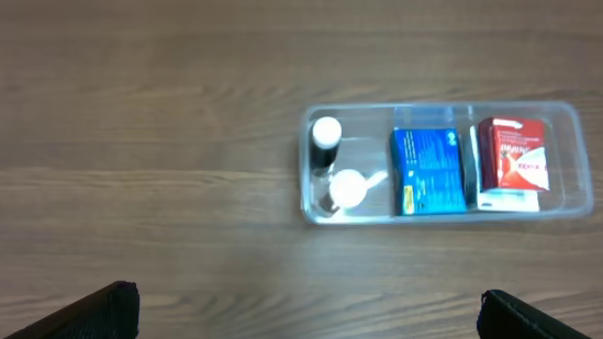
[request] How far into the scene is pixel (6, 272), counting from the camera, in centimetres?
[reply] 45 cm
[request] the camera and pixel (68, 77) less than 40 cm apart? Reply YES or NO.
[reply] NO
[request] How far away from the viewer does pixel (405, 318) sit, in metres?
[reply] 0.44 m
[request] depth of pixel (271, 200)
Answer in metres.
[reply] 0.47 m
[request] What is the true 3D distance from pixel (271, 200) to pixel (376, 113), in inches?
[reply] 7 in
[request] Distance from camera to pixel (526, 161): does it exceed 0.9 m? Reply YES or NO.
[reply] NO
